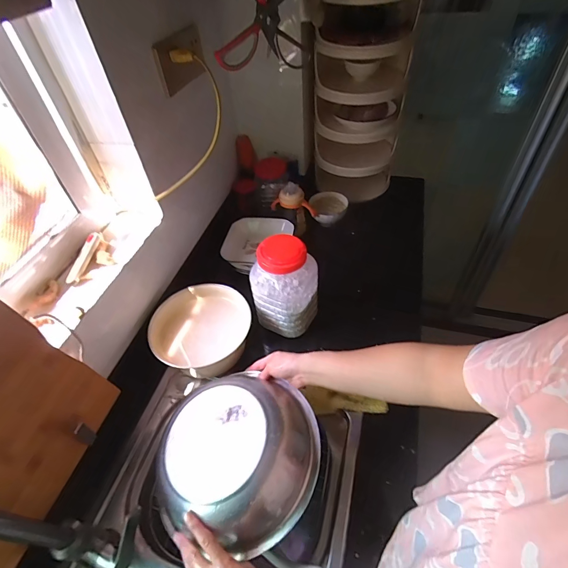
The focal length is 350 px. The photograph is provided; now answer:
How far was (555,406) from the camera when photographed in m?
0.270

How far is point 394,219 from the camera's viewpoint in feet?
4.595

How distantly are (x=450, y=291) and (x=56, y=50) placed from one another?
64.31 inches

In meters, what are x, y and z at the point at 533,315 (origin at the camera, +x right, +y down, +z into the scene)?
(1.257, 0.161, 1.783)

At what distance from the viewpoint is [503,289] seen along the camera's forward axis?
174.5 cm

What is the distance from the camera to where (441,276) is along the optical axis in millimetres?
1597

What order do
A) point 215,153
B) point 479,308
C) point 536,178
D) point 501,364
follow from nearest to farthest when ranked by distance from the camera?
point 501,364 < point 215,153 < point 536,178 < point 479,308

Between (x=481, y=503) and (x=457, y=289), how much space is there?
1.511 metres

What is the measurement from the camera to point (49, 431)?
1.678 feet

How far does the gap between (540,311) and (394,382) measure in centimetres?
174.6

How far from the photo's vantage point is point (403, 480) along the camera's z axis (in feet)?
1.909

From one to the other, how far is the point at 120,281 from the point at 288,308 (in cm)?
39.7

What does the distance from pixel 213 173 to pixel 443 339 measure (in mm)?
1341

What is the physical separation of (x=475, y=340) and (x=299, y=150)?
52.08 inches

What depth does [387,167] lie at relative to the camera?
1.098m

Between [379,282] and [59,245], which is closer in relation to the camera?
[59,245]

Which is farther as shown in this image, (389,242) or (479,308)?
(479,308)

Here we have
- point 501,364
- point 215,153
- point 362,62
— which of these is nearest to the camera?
point 501,364

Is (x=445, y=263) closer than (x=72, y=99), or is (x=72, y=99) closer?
(x=72, y=99)

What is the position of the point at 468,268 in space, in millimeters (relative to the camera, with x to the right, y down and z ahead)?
(839, -72, 1605)

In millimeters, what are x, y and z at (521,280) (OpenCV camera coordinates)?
(1149, -17, 1715)

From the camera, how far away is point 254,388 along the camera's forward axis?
0.581m

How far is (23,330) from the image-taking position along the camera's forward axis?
0.476 m
